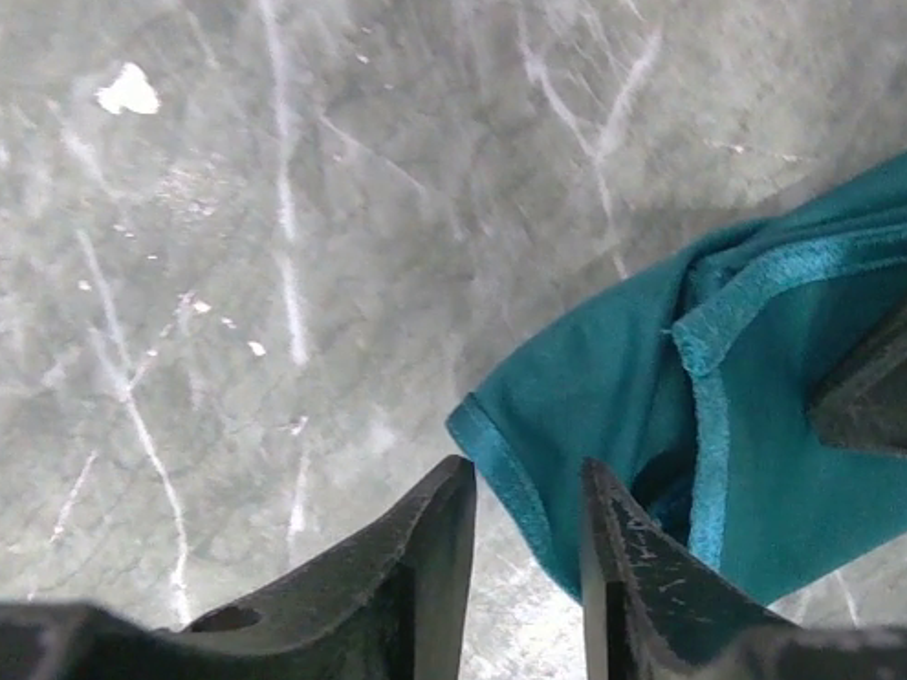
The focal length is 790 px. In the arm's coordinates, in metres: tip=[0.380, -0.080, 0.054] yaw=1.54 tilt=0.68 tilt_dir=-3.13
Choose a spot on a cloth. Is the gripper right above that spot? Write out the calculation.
Cloth: at (658, 383)
Spot straight below the gripper: (531, 442)
Offset right in the picture ~ 0.028 m
Offset up in the picture ~ 0.012 m
Picture right, in the arm's axes = (cos(yaw), sin(yaw)) = (cos(1.54), sin(1.54)) = (0.031, 1.000)
Picture up, in the arm's axes = (-sin(yaw), cos(yaw)) = (-1.000, 0.031)
Move = offset right * picture right + offset up * picture up = 0.028 * (0.031, 1.000) + 0.012 * (-1.000, 0.031) = (-0.011, 0.028) m
New position = tip + move = (0.380, -0.080) + (-0.011, 0.028) = (0.369, -0.052) m
Length of the move = sqrt((-0.011)**2 + 0.028**2) = 0.030 m
Lined up (within 0.02 m)? 0.030 >= 0.02, so no
